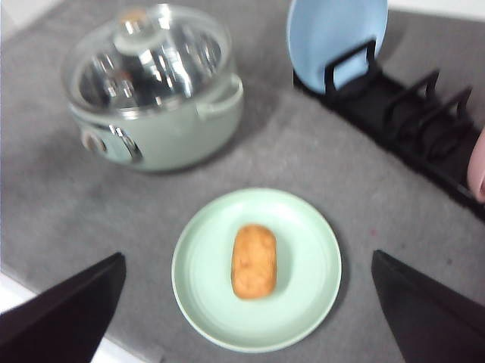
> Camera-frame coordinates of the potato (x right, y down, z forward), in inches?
[0.2, 3.5, 14.8]
